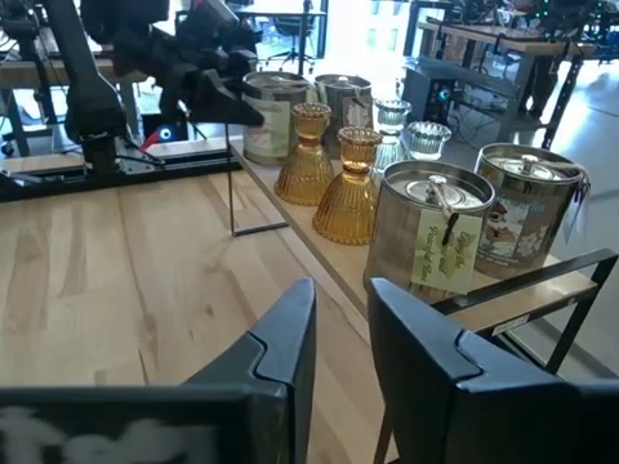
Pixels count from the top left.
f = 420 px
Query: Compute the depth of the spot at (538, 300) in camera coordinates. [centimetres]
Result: about 31.2cm
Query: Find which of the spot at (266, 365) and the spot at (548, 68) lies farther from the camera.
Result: the spot at (548, 68)
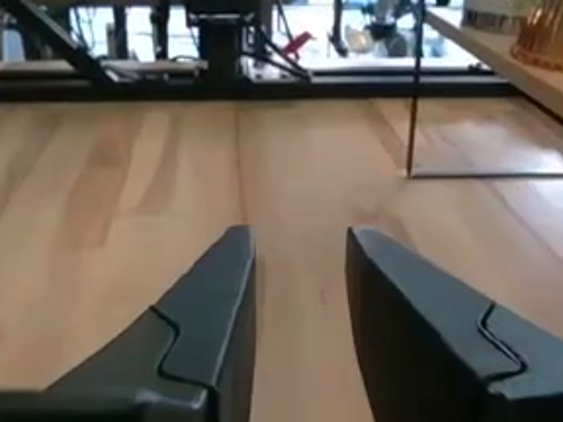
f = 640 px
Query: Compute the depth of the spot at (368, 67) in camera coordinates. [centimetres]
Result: about 81.2cm
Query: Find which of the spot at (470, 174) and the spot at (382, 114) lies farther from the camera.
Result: the spot at (382, 114)
